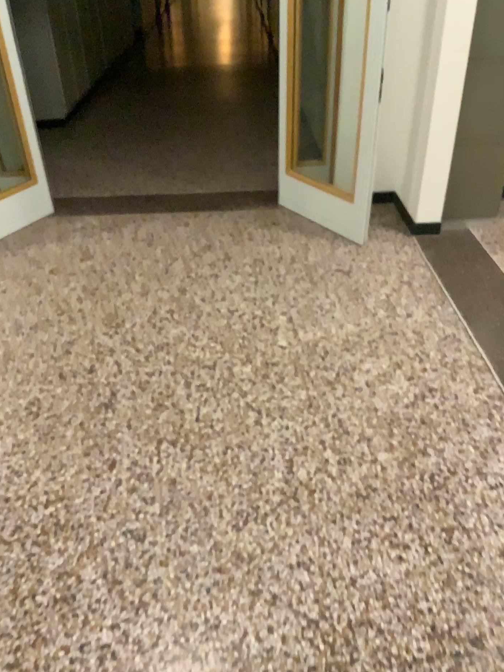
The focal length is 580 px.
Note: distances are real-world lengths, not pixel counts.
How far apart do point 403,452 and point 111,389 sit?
4.37 feet

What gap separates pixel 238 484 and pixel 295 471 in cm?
23

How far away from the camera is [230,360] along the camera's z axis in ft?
9.43

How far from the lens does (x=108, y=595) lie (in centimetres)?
188

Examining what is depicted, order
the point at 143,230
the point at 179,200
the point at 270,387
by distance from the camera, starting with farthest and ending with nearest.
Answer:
the point at 179,200, the point at 143,230, the point at 270,387

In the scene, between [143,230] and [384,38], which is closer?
[384,38]

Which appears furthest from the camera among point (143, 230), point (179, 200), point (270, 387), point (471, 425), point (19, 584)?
point (179, 200)

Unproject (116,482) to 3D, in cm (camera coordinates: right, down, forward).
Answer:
(-52, 57, 226)

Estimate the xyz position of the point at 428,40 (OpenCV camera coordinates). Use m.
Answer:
(1.11, -1.87, 3.68)

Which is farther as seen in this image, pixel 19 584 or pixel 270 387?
pixel 270 387

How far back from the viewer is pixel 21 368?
2862 millimetres

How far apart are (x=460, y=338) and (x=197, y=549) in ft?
5.65

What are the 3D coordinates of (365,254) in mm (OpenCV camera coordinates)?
(728, -520, 3729)

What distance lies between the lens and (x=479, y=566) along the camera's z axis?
1932 mm

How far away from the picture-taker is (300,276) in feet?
11.6

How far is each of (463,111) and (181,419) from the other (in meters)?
2.60

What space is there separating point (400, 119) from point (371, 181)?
21.5 inches

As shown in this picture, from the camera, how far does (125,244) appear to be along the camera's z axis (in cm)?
398

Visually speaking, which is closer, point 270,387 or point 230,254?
point 270,387

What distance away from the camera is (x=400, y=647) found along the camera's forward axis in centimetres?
171

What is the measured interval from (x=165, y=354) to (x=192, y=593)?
1.30 metres

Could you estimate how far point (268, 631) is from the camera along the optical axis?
5.80 ft

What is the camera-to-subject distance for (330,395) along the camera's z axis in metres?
2.64
